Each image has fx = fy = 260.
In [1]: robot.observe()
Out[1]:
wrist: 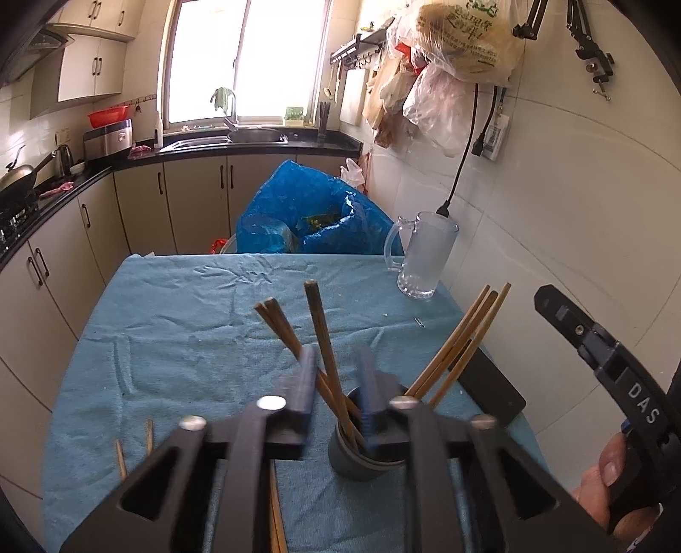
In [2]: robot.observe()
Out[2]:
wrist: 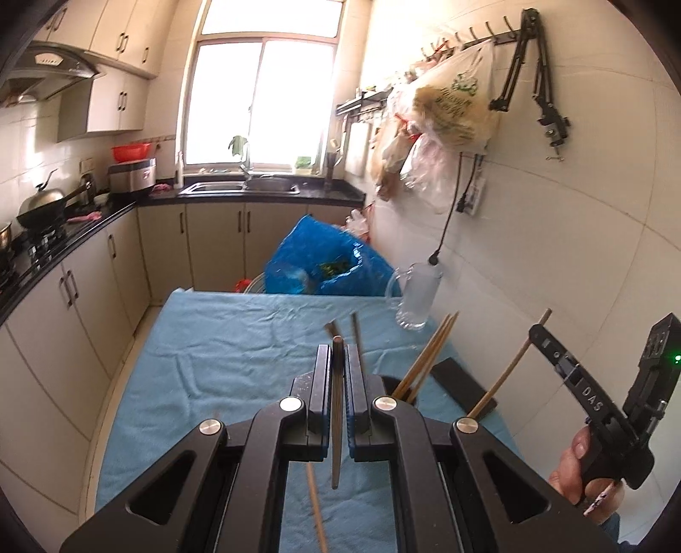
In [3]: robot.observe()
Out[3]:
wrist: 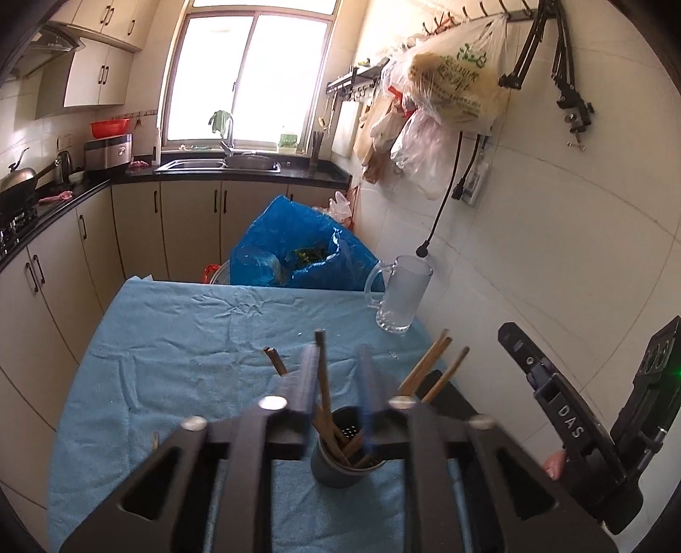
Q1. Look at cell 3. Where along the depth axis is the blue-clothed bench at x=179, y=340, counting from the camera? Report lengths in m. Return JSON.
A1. {"result_m": 0.397}

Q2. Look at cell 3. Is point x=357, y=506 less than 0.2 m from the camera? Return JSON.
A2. {"result": false}

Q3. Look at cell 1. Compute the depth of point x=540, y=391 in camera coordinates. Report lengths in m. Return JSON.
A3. {"result_m": 0.369}

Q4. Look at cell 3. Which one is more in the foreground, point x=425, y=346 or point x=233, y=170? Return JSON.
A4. {"result": "point x=425, y=346"}

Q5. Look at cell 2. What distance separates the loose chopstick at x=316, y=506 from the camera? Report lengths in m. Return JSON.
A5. {"result_m": 0.250}

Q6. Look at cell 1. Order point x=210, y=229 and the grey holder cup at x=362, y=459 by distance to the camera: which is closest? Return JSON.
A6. {"result": "grey holder cup at x=362, y=459"}

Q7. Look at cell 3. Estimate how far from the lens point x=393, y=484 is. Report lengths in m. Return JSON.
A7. {"result_m": 0.274}

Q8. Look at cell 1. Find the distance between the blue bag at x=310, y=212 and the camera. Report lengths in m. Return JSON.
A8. {"result_m": 0.784}

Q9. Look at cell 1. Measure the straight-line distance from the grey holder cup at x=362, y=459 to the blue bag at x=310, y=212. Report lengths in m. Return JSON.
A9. {"result_m": 0.718}

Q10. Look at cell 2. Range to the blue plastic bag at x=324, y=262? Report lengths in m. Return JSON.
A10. {"result_m": 0.967}

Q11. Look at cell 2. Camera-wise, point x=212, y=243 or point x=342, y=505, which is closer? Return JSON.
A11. {"result": "point x=342, y=505"}

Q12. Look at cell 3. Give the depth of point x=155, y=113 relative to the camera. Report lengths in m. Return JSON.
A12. {"result_m": 1.225}

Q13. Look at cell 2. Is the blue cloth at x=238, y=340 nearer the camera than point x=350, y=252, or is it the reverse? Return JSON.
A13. {"result": "blue cloth at x=238, y=340"}

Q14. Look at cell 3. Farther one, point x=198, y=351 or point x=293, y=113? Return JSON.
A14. {"result": "point x=293, y=113"}

